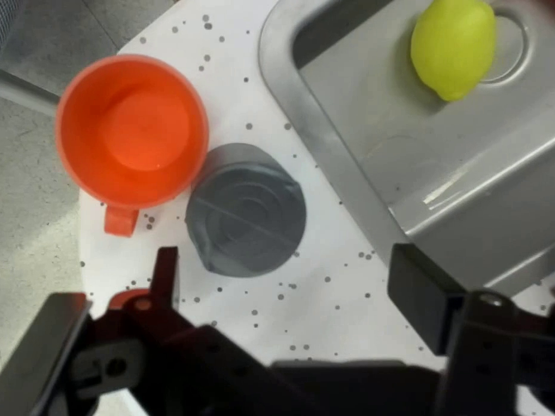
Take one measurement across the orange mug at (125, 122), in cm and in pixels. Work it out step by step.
Physical span ~ 5.8 cm
Edge pixels: (89, 66), (174, 198)
Span in pixels = sqrt((174 - 89)**2 + (198 - 66)**2) = 157 px
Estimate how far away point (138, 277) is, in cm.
22.5
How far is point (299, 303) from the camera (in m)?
0.228
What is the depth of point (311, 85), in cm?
26.2
